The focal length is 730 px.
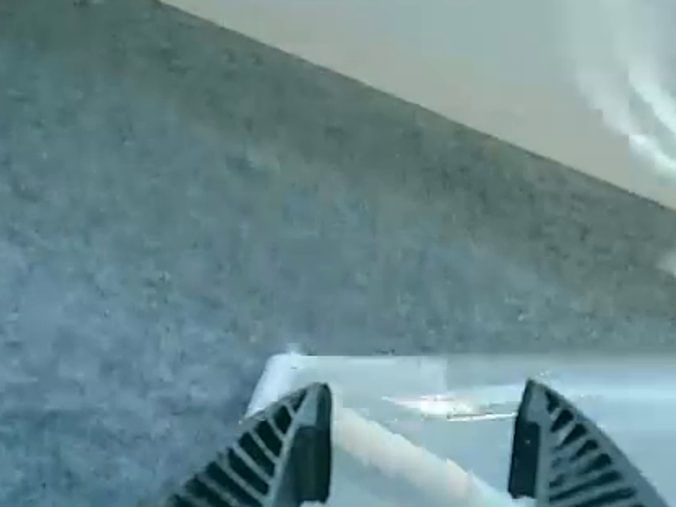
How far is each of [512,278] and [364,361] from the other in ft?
0.334

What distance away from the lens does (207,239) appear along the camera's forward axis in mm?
325

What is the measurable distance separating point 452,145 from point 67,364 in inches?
10.16

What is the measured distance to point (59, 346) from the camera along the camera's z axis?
0.873 ft

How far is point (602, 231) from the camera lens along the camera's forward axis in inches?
15.89

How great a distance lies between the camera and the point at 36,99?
0.372m

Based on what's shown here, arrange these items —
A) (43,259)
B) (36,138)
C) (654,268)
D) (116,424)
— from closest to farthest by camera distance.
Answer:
(116,424) → (43,259) → (36,138) → (654,268)

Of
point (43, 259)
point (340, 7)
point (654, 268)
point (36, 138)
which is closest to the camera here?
point (43, 259)

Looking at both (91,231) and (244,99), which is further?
(244,99)

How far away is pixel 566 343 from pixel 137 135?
0.229 meters

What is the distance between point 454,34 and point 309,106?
0.095 m

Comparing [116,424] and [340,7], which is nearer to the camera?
[116,424]

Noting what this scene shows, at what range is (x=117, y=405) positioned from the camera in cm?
25.4

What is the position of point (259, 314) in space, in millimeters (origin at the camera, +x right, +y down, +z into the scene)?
(-32, 25, 299)

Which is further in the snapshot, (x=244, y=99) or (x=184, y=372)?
(x=244, y=99)

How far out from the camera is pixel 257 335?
0.954ft

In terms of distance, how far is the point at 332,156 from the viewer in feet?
1.295

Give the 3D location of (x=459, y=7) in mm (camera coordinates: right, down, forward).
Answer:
(70, -141, 420)

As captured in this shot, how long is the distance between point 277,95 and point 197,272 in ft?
0.518

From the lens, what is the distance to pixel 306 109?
425 mm

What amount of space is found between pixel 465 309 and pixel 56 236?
0.580 feet

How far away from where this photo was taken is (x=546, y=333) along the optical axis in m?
0.330

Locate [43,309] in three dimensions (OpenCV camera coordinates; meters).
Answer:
(-0.108, 0.021, 0.277)
